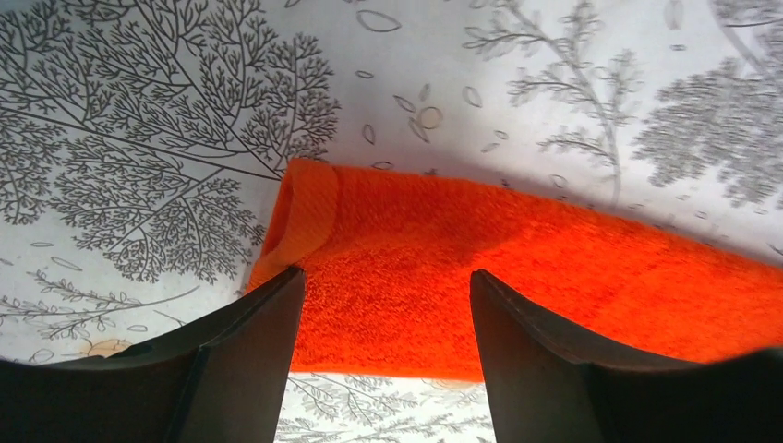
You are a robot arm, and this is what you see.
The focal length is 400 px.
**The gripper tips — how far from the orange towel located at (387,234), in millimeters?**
approximately 20 millimeters

